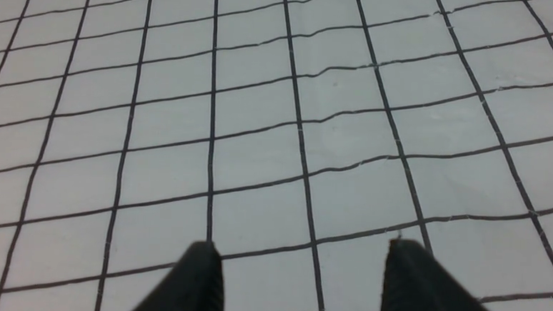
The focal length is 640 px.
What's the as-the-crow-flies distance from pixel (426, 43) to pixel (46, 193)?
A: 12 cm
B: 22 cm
B
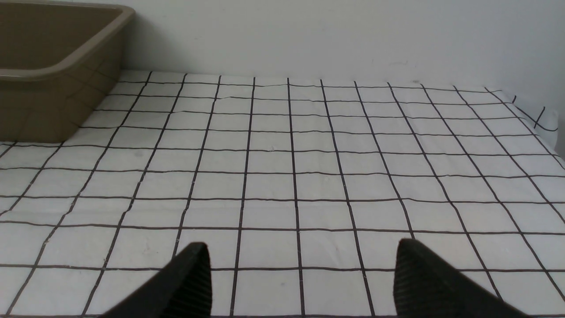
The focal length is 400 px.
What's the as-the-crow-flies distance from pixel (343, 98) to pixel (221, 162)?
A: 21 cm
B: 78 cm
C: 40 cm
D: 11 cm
A
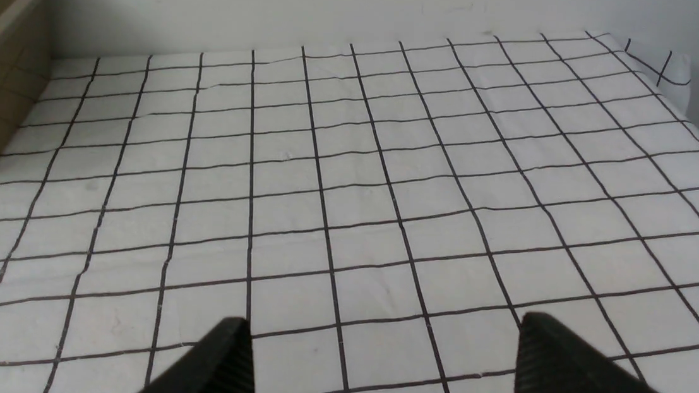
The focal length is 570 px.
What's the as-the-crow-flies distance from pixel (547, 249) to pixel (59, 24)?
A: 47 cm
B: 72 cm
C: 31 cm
A
